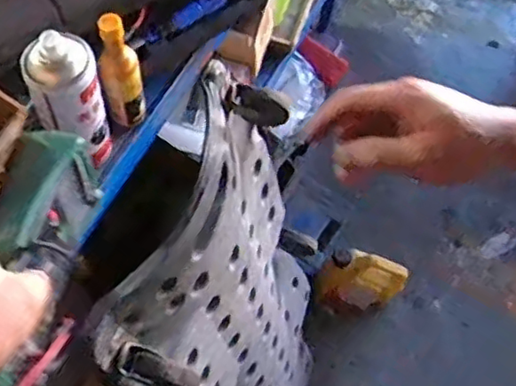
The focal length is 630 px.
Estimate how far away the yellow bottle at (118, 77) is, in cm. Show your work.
Endpoints: (109, 12), (128, 128)
True size: about 12.5 cm
Apparent size = sqrt((128 - 109)^2 + (128 - 12)^2) = 118 px
Depth = focal length * true size / apparent size = 630 * 12.5 / 118 = 66.7 cm
